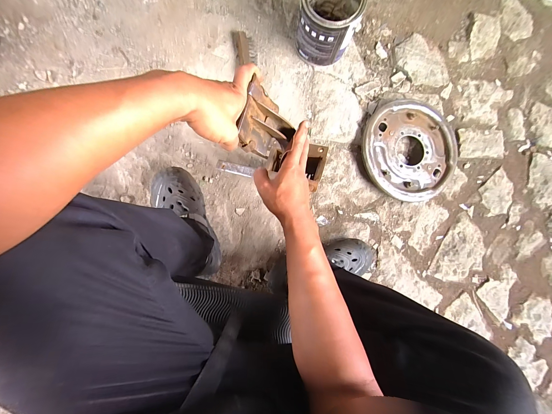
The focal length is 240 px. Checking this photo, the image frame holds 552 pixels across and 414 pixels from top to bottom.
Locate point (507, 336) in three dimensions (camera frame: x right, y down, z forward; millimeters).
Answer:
(733, 411, 756)

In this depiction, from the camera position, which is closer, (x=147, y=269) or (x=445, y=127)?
(x=147, y=269)

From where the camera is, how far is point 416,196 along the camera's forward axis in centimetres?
68.2

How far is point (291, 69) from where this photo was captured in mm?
683

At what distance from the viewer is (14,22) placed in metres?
0.579

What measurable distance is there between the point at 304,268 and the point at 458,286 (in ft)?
2.248

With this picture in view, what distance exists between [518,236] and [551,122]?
39.6 centimetres

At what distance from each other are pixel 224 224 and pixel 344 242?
0.320m

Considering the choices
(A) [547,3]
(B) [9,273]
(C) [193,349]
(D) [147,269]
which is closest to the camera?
(B) [9,273]

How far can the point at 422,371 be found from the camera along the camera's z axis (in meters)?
0.275

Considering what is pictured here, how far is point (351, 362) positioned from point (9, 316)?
12.33 inches

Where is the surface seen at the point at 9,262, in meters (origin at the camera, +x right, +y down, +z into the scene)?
(-0.180, 0.037, 0.160)

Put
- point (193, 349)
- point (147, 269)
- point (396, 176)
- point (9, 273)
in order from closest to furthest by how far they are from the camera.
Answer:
point (9, 273), point (147, 269), point (193, 349), point (396, 176)

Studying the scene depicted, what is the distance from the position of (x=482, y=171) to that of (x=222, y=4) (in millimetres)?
929

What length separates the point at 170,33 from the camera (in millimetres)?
629

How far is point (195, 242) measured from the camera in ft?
1.487

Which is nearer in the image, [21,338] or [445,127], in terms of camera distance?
[21,338]

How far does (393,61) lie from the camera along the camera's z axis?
29.63 inches

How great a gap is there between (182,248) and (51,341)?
9.19 inches

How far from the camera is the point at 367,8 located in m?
0.741

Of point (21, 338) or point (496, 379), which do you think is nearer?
point (21, 338)

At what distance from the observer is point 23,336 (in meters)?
0.171

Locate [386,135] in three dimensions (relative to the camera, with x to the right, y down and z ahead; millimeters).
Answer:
(324, -210, 699)
